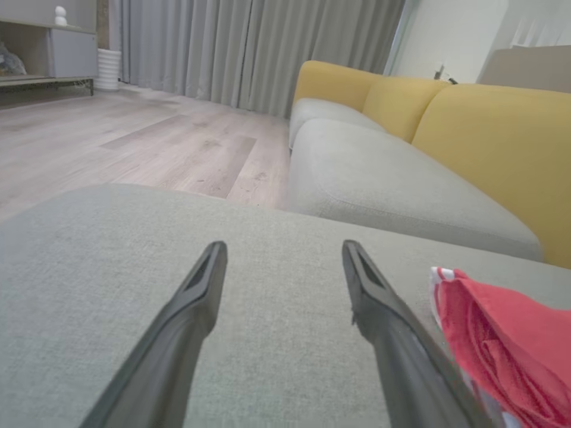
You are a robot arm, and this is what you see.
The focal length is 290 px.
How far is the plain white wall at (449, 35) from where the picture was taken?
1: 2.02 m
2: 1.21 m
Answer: 1
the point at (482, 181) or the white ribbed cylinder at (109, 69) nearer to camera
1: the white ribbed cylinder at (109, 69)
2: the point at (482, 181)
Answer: 2
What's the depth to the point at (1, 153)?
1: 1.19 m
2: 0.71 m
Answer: 1
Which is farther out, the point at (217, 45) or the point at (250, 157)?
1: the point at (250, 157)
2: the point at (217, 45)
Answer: 2
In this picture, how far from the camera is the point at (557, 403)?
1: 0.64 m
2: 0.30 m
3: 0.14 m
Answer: 3
